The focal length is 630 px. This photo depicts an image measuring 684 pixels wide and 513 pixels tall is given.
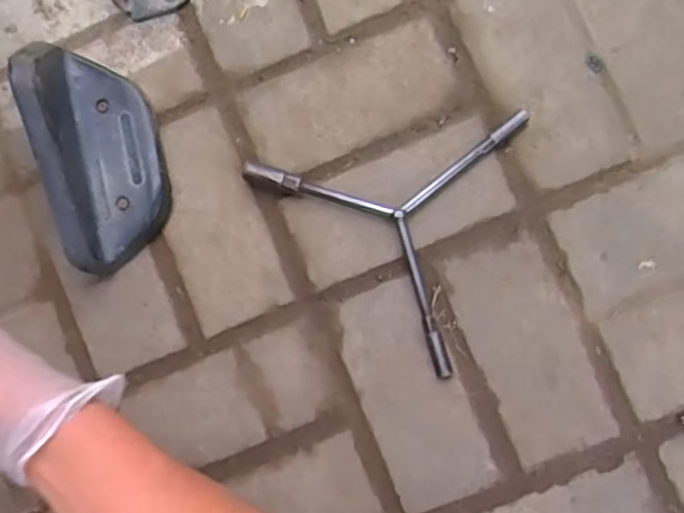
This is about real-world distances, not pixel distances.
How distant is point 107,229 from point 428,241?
0.268 m

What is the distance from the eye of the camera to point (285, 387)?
0.521 metres

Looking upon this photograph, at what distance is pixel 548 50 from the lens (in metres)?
0.518

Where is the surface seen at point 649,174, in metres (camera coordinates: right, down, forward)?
(0.248, -0.066, 0.504)

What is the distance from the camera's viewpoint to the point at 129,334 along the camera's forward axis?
1.758ft

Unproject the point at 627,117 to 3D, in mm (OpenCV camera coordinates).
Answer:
(233, -113, 511)

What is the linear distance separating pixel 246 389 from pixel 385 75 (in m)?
0.289

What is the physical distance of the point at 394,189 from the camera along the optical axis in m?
0.518

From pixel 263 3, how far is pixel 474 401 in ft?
1.248

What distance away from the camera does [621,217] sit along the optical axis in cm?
50.1

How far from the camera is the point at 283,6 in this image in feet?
1.767

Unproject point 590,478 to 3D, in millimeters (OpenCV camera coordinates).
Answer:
(195, 174, 490)

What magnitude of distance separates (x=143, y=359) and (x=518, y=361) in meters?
0.312

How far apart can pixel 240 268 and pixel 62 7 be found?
285mm

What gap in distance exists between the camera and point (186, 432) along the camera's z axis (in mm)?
521

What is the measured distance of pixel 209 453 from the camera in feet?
1.699

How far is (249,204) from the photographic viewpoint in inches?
20.86

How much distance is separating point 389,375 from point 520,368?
10.5 centimetres
